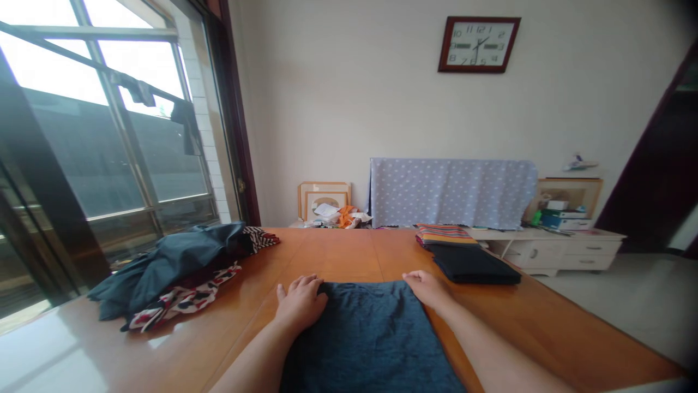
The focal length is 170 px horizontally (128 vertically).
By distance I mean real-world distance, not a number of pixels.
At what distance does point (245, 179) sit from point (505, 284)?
1611mm

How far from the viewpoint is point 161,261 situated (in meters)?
0.462

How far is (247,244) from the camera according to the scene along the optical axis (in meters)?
0.633

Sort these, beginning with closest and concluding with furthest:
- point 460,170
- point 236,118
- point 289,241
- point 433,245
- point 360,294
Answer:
point 360,294 → point 433,245 → point 289,241 → point 236,118 → point 460,170

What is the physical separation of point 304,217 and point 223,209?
662 mm

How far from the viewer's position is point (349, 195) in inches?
64.01

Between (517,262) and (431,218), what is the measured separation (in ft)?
3.516

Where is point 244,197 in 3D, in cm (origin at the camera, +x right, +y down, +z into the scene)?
(-84.9, -4.4, 138.6)

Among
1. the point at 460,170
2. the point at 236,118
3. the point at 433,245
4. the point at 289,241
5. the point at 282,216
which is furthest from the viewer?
the point at 282,216

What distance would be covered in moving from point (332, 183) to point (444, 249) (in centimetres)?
120.8

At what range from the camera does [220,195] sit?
4.696ft

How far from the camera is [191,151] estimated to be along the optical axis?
7.115ft

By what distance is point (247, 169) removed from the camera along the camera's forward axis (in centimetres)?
135.1

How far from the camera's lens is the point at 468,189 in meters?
1.457

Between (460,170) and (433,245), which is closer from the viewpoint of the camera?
(433,245)

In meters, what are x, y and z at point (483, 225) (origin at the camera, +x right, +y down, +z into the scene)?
(1.162, 0.280, 1.528)

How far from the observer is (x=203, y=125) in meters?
1.237

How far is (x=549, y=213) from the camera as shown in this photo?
1.695 meters

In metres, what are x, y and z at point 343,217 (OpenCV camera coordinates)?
(-0.058, 0.175, 1.403)

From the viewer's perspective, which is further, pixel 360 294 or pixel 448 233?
pixel 448 233

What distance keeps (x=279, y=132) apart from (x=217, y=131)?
0.417 meters

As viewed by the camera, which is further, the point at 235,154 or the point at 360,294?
the point at 235,154

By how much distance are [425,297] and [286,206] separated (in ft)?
4.923
